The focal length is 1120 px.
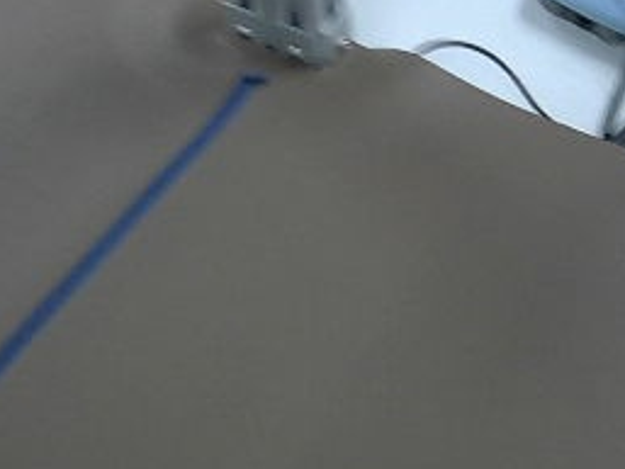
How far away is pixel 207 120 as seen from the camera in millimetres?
594

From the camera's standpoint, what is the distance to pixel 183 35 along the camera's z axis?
0.637m

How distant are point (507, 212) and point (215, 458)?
182 mm

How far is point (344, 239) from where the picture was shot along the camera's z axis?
537 mm

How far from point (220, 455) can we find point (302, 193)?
14.5 centimetres

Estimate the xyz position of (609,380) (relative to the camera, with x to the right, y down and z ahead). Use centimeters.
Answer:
(12.7, 6.3, 47.7)

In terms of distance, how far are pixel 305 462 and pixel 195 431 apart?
5.0cm

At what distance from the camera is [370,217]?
54.4 cm

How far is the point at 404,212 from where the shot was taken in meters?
0.544

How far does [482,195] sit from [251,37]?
164mm

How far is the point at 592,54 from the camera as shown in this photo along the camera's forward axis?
0.745 meters

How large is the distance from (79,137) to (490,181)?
216 millimetres

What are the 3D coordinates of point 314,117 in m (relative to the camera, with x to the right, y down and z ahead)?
(0.001, -0.061, 0.588)

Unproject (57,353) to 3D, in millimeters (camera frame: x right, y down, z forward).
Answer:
(-114, 53, 514)

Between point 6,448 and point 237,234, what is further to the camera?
point 237,234

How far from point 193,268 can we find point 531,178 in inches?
6.70

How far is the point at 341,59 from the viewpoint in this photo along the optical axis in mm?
610

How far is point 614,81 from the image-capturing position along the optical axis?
0.729m

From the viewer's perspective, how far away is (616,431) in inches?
18.18
